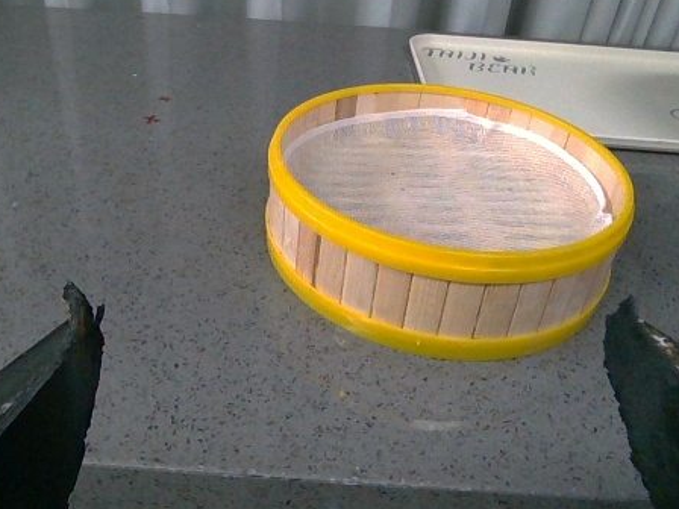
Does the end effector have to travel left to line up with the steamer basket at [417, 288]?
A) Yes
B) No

B)

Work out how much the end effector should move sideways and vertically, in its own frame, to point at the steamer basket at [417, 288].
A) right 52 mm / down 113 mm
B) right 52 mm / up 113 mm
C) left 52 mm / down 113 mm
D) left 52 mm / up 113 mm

A)

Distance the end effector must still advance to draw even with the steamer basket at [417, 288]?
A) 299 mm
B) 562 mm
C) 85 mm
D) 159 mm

D)

